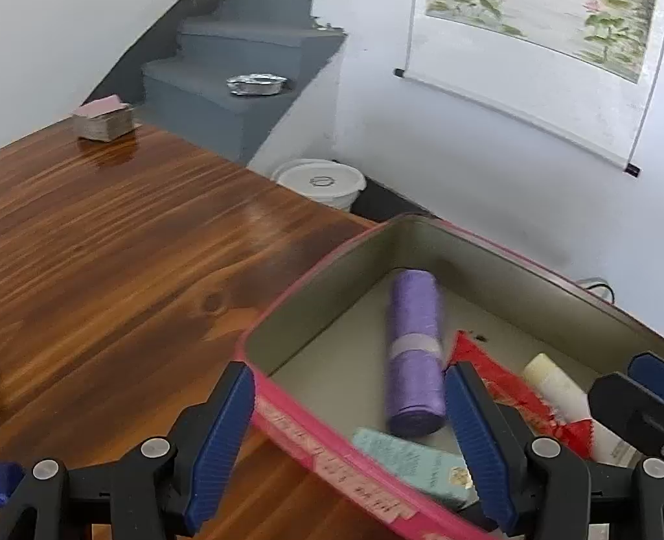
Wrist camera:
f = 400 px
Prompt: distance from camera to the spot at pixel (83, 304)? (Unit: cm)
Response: 27.3

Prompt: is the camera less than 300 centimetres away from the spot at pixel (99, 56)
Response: Yep.

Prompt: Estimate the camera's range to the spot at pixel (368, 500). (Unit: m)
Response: 0.165

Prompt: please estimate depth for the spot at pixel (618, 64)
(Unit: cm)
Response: 68.3

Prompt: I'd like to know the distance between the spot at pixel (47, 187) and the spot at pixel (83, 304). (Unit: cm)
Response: 25.3

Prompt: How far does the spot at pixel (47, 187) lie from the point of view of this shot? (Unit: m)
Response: 0.409

